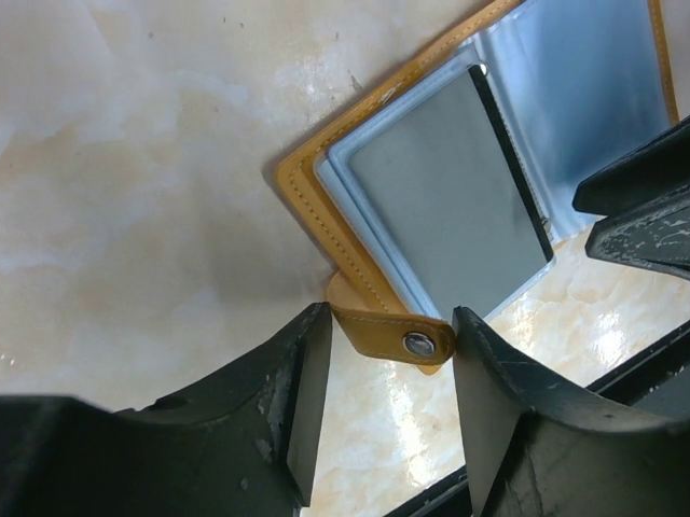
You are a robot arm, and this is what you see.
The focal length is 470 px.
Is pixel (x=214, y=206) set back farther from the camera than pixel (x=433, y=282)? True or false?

False.

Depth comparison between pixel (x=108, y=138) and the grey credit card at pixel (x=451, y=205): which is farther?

grey credit card at pixel (x=451, y=205)

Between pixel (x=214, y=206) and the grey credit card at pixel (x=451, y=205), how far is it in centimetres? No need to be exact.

8

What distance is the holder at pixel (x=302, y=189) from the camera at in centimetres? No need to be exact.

14

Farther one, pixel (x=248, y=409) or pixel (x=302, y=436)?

pixel (x=302, y=436)

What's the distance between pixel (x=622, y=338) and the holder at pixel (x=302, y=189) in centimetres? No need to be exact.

20

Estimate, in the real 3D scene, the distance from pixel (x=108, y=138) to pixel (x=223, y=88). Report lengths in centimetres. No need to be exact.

3

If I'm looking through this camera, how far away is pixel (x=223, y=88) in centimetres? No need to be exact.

13

